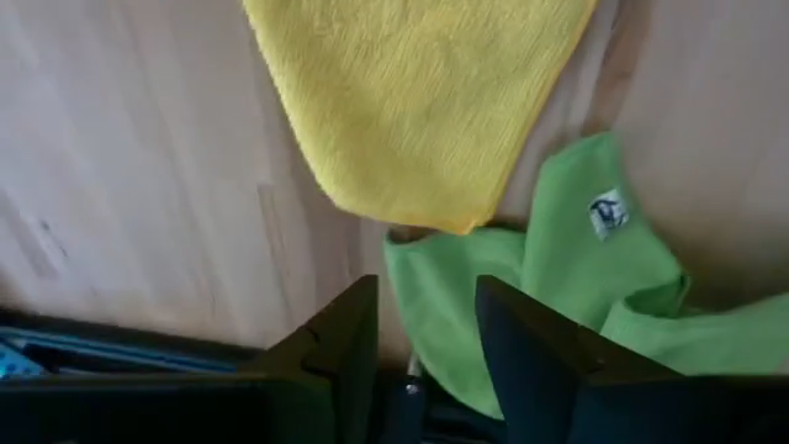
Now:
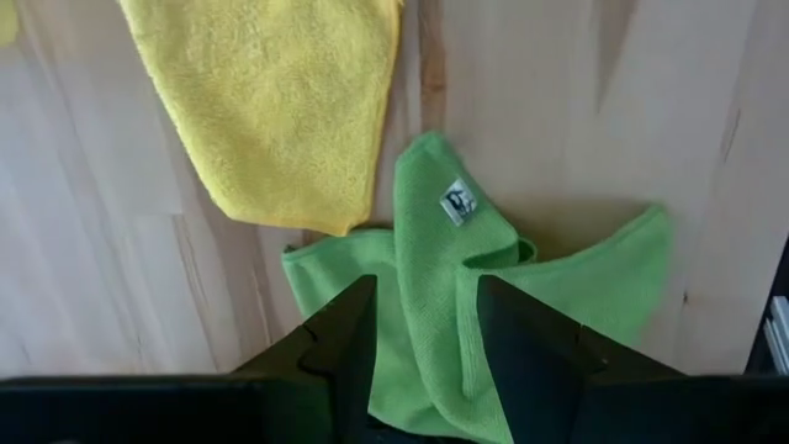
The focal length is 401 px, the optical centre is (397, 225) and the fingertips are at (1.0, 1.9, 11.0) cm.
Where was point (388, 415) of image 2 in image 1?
[471, 399]
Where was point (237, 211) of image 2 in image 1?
[347, 202]
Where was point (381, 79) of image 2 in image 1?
[554, 60]
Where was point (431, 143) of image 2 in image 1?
[600, 147]
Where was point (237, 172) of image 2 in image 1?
[351, 156]
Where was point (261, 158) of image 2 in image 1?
[379, 138]
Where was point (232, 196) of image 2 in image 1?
[343, 186]
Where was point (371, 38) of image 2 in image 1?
[558, 6]
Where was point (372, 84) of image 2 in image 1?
[541, 64]
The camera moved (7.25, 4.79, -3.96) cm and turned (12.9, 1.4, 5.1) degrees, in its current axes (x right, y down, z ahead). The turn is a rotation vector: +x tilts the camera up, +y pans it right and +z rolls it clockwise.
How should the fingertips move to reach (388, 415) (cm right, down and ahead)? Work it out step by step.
Same point in image 1: (471, 399)
Lens distortion: small
Without the rotation = (471, 399) rotated by (-12.9, -1.4, -5.1) degrees = (492, 510)
Shift in x = 492 - 388 = 104 px
Pixels from centre = 492 - 397 = 95 px
Depth = (focal length * move right - pixels from centre * move ahead) / shift = (401 * 7.25 - 95 * (-3.96)) / 104 = (2907.25 - (-376.2)) / 104 = 3283.45 / 104 = 31.6 cm
Right of the camera = (x - centre x) * depth / focal length = (388 - 397) * 31.6 / 401 = -0.7 cm
Down from the camera = (y - centre y) * depth / focal length = (415 - 225) * 31.6 / 401 = 15.0 cm
Offset = (right, down, depth) - fingertips = (-0.7, 15.0, 31.6) - (1.0, 1.9, 11.0) = (-1.7, 13.1, 20.6) cm
Between the fingers? no
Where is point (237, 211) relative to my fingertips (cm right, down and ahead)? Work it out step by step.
Same point in image 1: (347, 202)
Lens distortion: small
Without the rotation = (347, 202) rotated by (-12.9, -1.4, -5.1) degrees = (338, 298)
Shift in x = 338 - 237 = 101 px
Pixels from centre = 338 - 397 = -59 px
Depth = (focal length * move right - pixels from centre * move ahead) / shift = (401 * 7.25 - (-59) * (-3.96)) / 101 = (2907.25 - 233.64) / 101 = 2673.61 / 101 = 26.5 cm
Right of the camera = (x - centre x) * depth / focal length = (237 - 397) * 26.5 / 401 = -10.6 cm
Down from the camera = (y - centre y) * depth / focal length = (211 - 225) * 26.5 / 401 = -0.9 cm
Offset = (right, down, depth) - fingertips = (-10.6, -0.9, 26.5) - (1.0, 1.9, 11.0) = (-11.6, -2.8, 15.5) cm
Between the fingers? no
